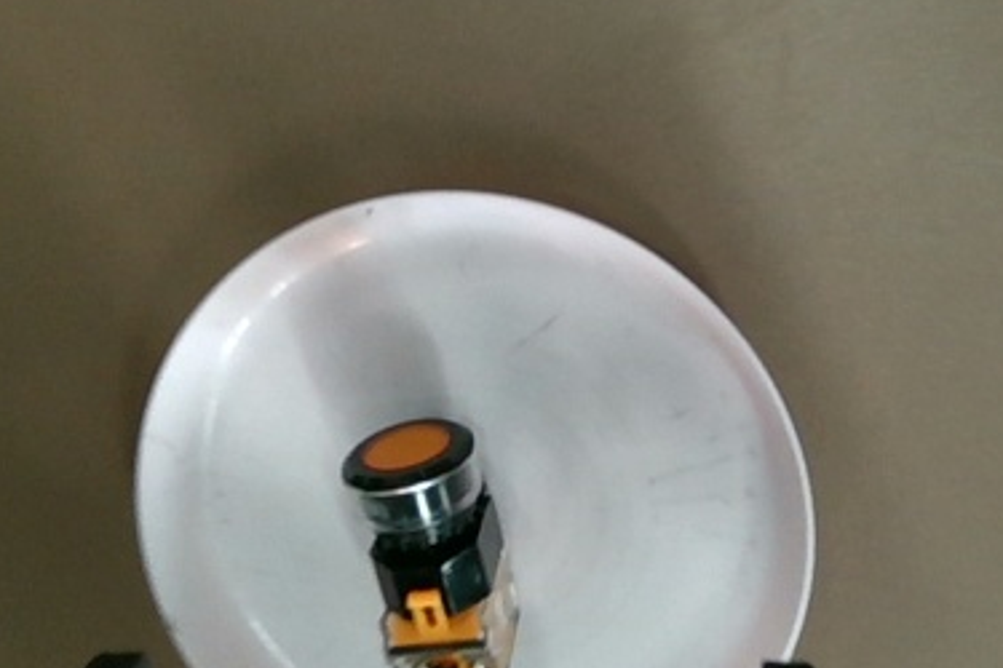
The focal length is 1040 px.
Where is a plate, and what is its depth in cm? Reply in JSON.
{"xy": [643, 463], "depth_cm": 28.5}
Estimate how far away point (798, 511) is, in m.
0.27
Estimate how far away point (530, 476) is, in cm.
29.1
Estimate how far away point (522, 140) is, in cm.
27.3
